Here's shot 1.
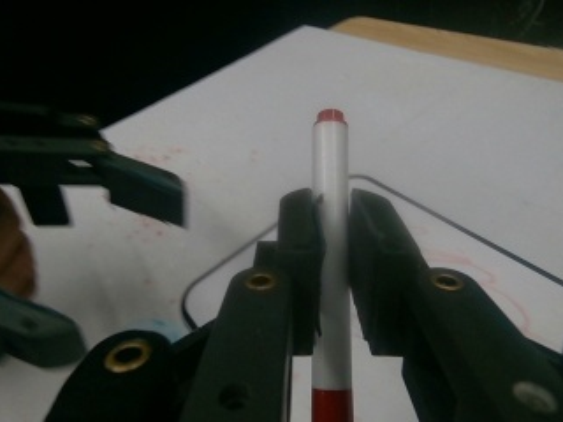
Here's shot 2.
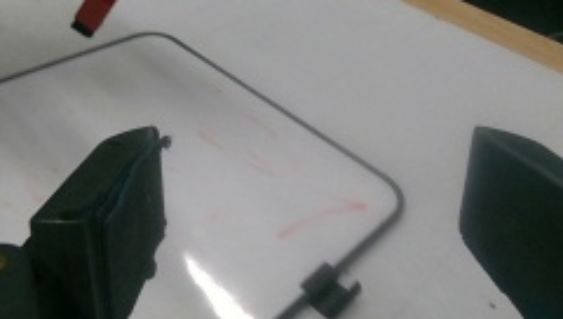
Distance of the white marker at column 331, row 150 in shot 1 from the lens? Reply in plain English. 10.4 cm, roughly.
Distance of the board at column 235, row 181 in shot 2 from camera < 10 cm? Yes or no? No
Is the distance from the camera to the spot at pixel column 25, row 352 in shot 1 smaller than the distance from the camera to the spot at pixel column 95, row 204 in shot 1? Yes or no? Yes
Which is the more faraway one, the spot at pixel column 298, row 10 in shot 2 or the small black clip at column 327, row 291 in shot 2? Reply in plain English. My answer is the spot at pixel column 298, row 10 in shot 2.
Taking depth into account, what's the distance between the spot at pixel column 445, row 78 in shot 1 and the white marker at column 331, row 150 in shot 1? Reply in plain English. I get 32.3 cm.
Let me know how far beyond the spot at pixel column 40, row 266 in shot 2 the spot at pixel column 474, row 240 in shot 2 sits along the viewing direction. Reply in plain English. It's 3.2 cm deeper.
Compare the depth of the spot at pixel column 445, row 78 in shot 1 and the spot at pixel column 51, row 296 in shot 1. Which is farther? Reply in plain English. Probably the spot at pixel column 445, row 78 in shot 1.
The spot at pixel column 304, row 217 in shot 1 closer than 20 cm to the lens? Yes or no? Yes
